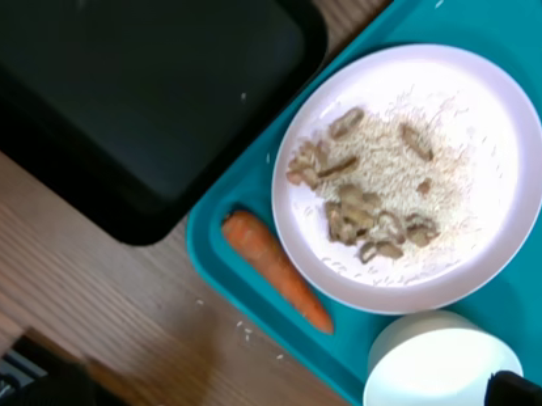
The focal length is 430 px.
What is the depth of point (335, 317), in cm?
34.4
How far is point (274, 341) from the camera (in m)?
0.352
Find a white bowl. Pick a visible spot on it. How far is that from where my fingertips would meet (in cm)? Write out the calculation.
Where the fingertips would meet: at (286, 387), depth ≈ 9.5 cm
White bowl: at (384, 290), depth ≈ 32.7 cm
Forward = object depth − fingertip depth = 32.7 − 9.5 = 23.2 cm
Right of the fingertips ≈ 7.3 cm
Down from the fingertips ≈ 0.7 cm
Straight-line distance = √(forward² + right² + down²) = √(23.2² + 7.3² + 0.7²) = 24.3 cm
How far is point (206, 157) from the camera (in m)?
0.295
